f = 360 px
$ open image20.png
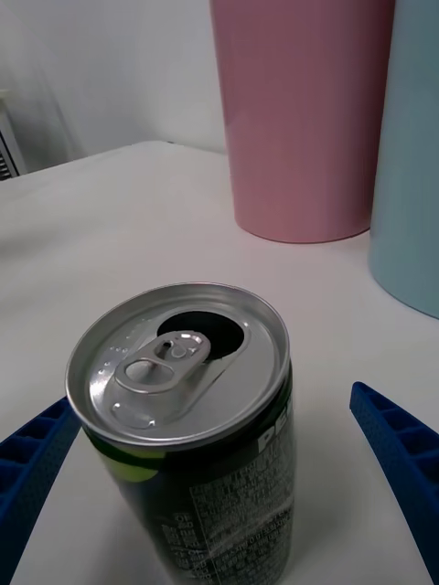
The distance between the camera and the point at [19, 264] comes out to 371 millimetres.
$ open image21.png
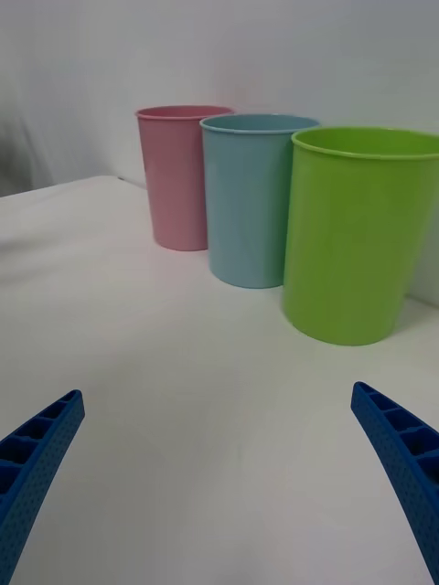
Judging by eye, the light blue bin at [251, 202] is 474 millimetres from the camera.
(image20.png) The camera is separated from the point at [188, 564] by 98 millimetres.
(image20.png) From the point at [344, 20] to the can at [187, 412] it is 260 millimetres.
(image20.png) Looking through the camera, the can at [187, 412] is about 72 millimetres away.
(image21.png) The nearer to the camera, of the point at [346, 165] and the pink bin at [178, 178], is the point at [346, 165].
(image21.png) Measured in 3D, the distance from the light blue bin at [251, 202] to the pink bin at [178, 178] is 159 millimetres.
